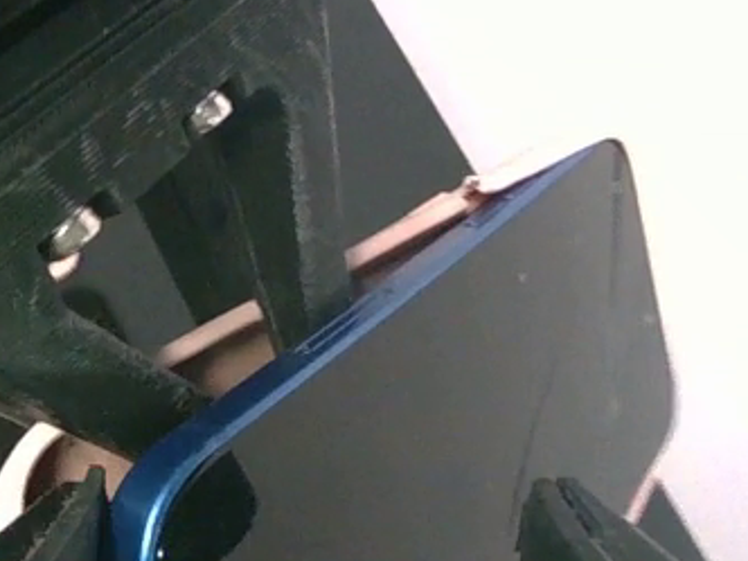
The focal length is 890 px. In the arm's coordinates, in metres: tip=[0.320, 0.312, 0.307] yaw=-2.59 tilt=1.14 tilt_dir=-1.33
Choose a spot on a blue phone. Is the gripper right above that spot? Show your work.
Blue phone: pixel (316, 559)
Spot straight below the gripper: (293, 536)
Error right in the image ≈ 0.005 m
Error up in the image ≈ -0.002 m
Image right, in the arm's axes = (cos(yaw), sin(yaw)) = (cos(-2.59), sin(-2.59)) = (-0.852, -0.524)
Image up, in the arm's axes = (-sin(yaw), cos(yaw)) = (0.524, -0.852)
Move = error right * image right + error up * image up = 0.005 * (-0.852, -0.524) + (-0.002) * (0.524, -0.852) = (-0.005, -0.001) m
Goal = tip + move = (0.320, 0.312) + (-0.005, -0.001) = (0.315, 0.311) m
Distance to move = sqrt((-0.005)^2 + (-0.001)^2) = 0.005 m
Lined up (within 0.02 m)? 0.005 < 0.02, so yes
